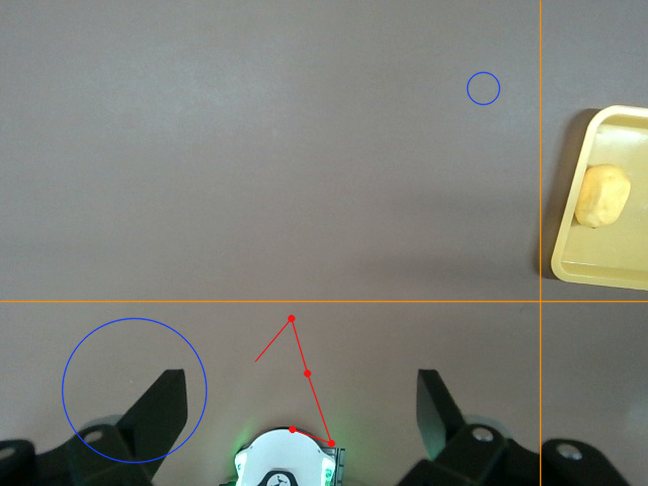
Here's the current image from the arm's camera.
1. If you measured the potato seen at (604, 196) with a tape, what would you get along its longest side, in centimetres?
Approx. 9.3 cm
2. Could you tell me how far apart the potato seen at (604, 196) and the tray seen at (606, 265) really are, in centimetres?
Approx. 12.7 cm
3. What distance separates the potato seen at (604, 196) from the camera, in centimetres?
Approx. 56.4 cm
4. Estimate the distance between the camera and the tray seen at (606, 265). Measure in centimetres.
Approx. 62.4 cm
